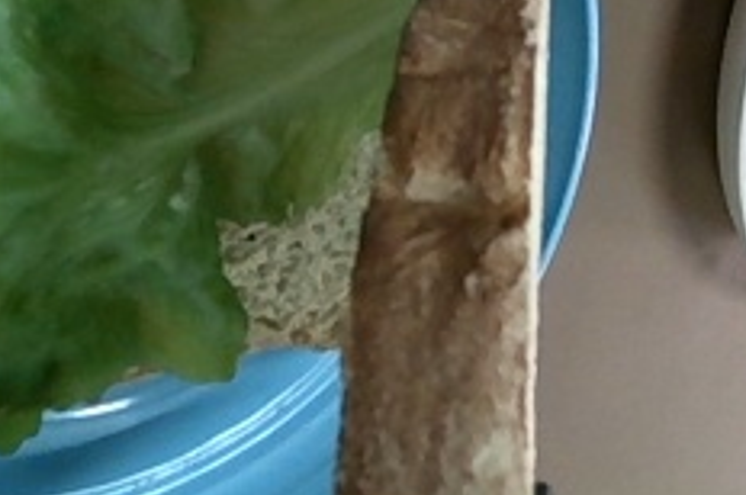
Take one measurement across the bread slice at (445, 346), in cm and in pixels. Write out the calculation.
Physical size ≈ 1.8 cm
Opposite edges: (348, 344), (535, 349)
Size in the image = √((535 − 348)² + (349 − 344)²) = 187 px
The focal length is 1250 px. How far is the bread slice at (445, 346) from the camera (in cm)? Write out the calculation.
Distance from the camera = focal length × physical size ÷ size in the image = 1250 × 1.8 ÷ 187 = 12.0 cm
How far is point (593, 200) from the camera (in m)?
0.343
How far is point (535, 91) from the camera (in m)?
0.147
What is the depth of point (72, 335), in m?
0.194
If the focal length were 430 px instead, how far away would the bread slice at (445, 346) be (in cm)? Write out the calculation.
Distance from the camera = focal length × physical size ÷ size in the image = 430 × 1.8 ÷ 187 = 4.1 cm
